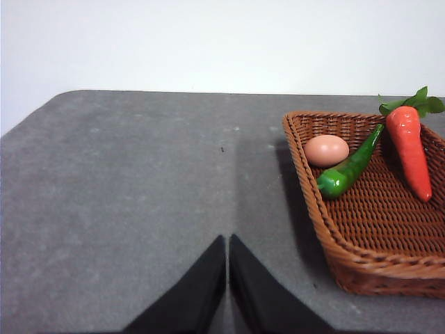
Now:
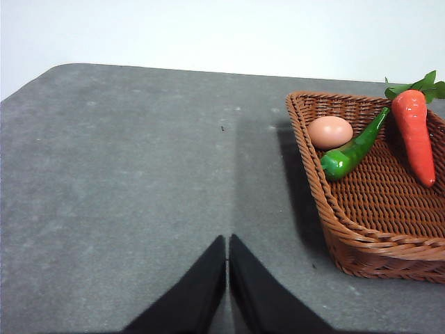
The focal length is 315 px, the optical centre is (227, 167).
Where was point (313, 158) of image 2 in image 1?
[309, 179]
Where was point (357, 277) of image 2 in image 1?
[357, 295]
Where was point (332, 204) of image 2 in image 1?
[329, 225]
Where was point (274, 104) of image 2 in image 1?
[273, 123]
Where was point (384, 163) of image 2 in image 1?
[381, 179]
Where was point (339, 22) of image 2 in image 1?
[332, 41]
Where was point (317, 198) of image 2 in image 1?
[314, 220]
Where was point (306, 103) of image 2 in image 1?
[302, 122]
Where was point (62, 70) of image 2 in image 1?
[66, 98]
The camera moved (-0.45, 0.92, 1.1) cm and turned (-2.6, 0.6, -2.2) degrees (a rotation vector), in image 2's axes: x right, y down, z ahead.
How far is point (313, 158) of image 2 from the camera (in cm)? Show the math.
Same point in image 1: (309, 179)
Lens distortion: small
Corrected for the turn = (309, 179) rotated by (2.6, -0.6, 2.2) degrees = (305, 168)
Parallax in y = 168 - 158 = 10 px
Pixels from centre = 168 - 167 = 1 px
Depth = (focal length · move down - pixels from centre · move ahead) / parallax = (315 · 0.92 - 1 · 1.1) / 10 = (289.8 - 1.1) / 10 = 288.7 / 10 = 28.9 cm
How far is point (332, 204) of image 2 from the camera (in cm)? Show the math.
Same point in image 1: (329, 225)
Lens distortion: small
Corrected for the turn = (329, 225) rotated by (2.6, -0.6, 2.2) degrees = (323, 214)
Parallax in y = 214 - 204 = 10 px
Pixels from centre = 214 - 167 = 47 px
Depth = (focal length · move down - pixels from centre · move ahead) / parallax = (315 · 0.92 - 47 · 1.1) / 10 = (289.8 - 51.7) / 10 = 238.1 / 10 = 23.8 cm
